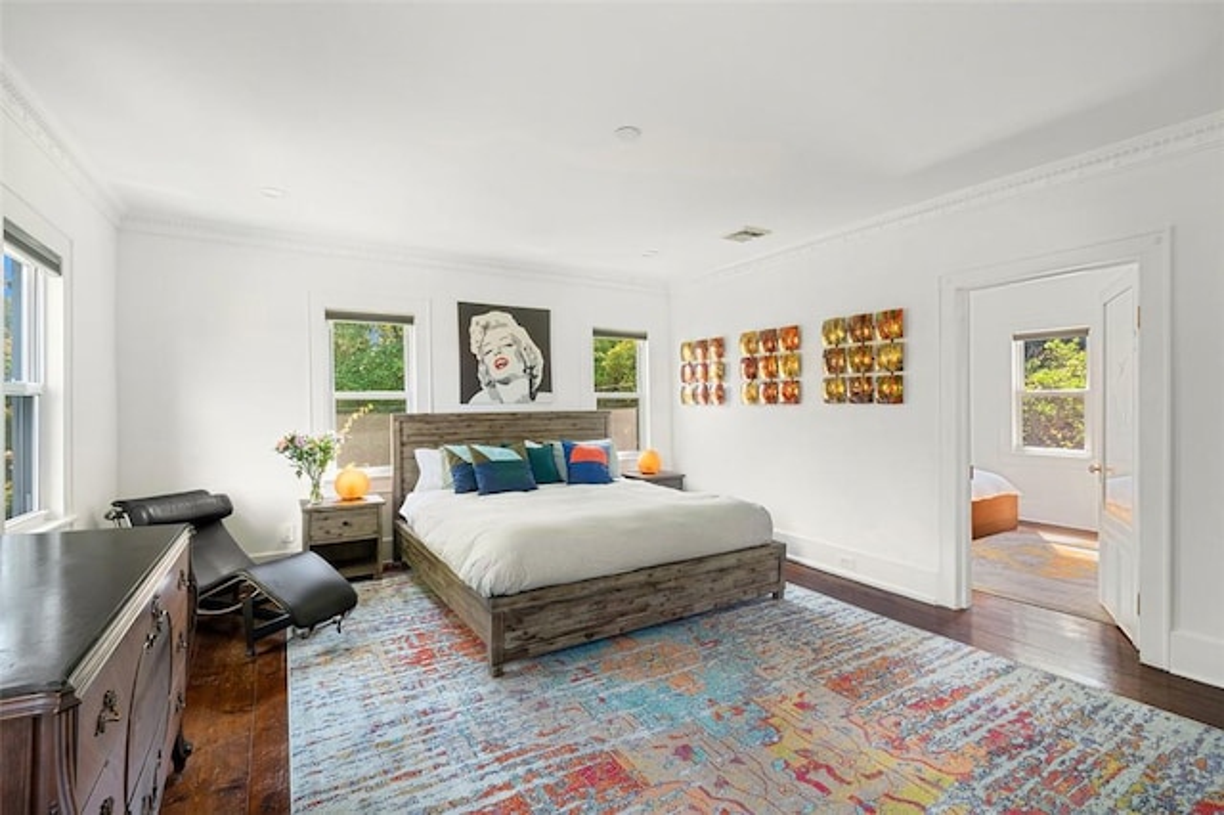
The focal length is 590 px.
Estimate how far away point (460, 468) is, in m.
4.703
